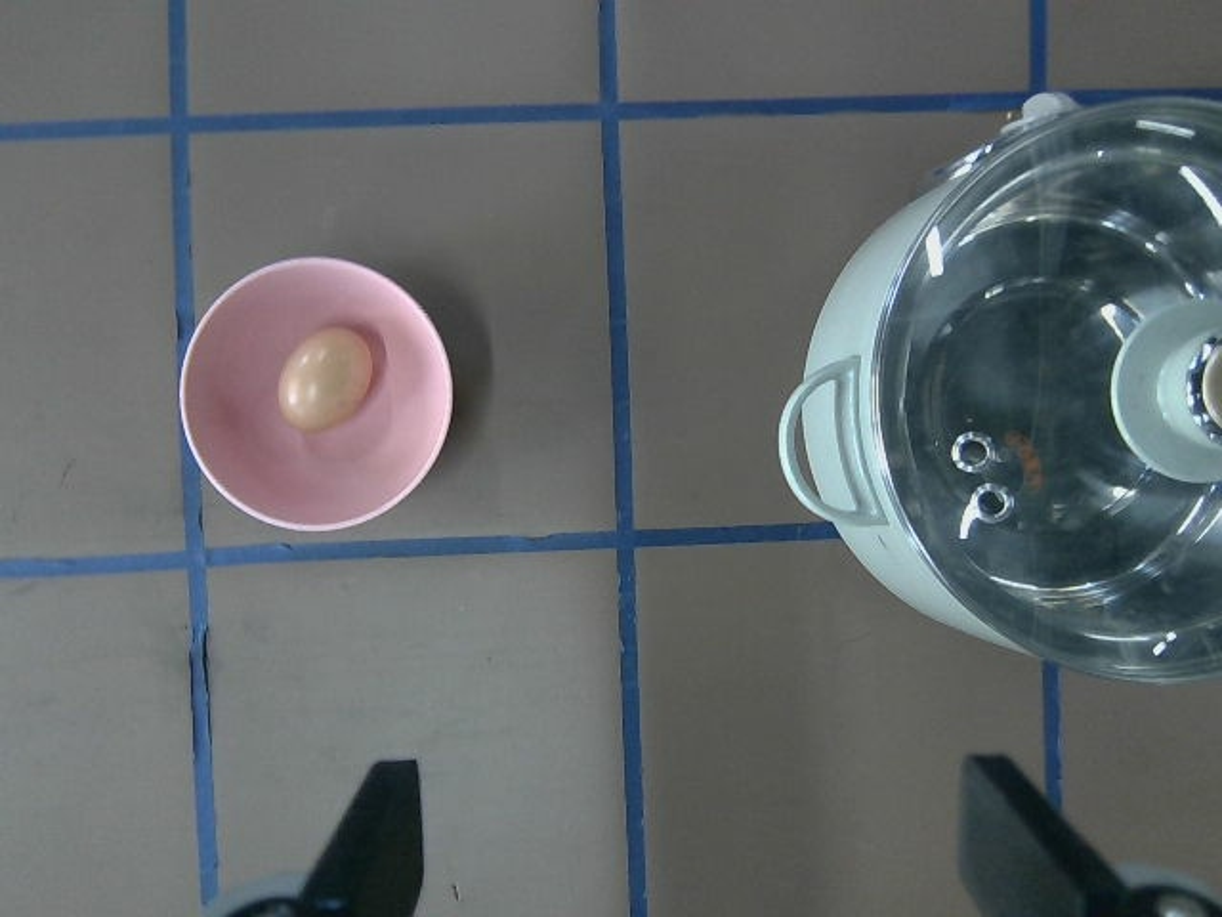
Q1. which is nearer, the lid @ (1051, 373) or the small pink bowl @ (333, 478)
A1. the lid

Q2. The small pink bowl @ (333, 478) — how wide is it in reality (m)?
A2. approx. 0.138 m

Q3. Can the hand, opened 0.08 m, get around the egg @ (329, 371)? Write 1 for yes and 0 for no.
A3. 1

